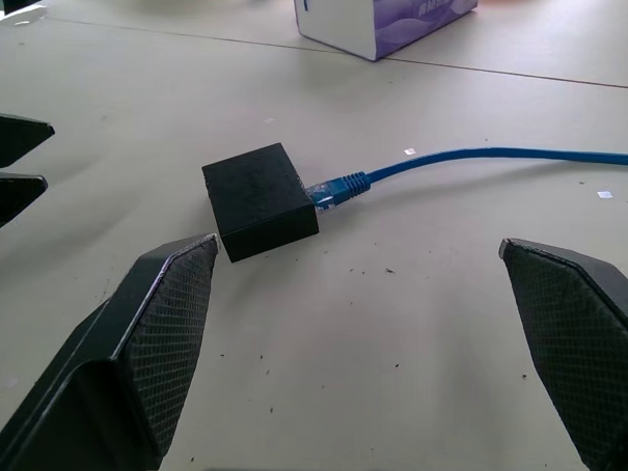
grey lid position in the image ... not found
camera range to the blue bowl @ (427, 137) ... can't see any blue bowl
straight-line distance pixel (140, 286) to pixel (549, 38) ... 12.3 inches
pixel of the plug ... (333, 188)
